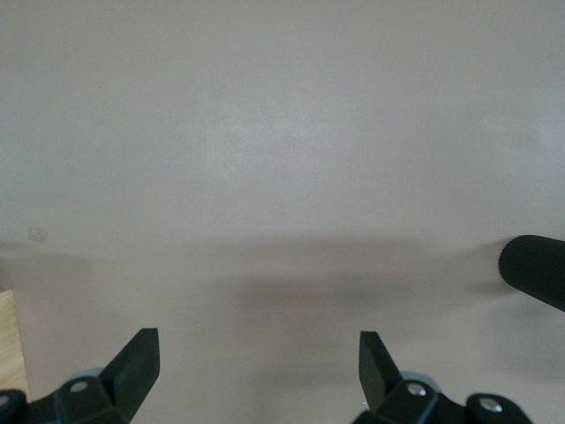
Looking through the camera, the point at (393, 61) is about 53.6 centimeters away.
The camera sees the point at (116, 200) at a depth of 55.4 centimeters.
From the viewpoint of this photo, the point at (70, 323) is 57.3 centimeters away.
From the lens, the point at (380, 276) is about 57.0 centimeters away.
From the lens, the point at (280, 129) is about 54.6 centimeters away.
In camera coordinates, the point at (284, 171) has a depth of 55.2 centimeters.
